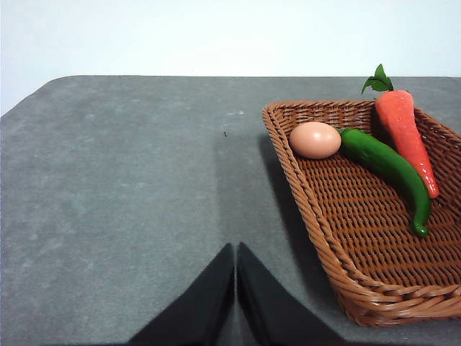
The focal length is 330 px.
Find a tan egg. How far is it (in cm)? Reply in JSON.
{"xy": [315, 140], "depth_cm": 37.9}
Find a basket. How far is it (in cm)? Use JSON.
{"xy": [360, 238], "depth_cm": 28.5}
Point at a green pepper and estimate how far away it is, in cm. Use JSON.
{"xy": [389, 169], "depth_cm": 34.8}
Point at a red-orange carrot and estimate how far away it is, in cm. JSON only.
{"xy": [407, 133], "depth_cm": 36.5}
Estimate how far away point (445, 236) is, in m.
0.291
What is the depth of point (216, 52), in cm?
69.2
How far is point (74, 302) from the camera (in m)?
0.239
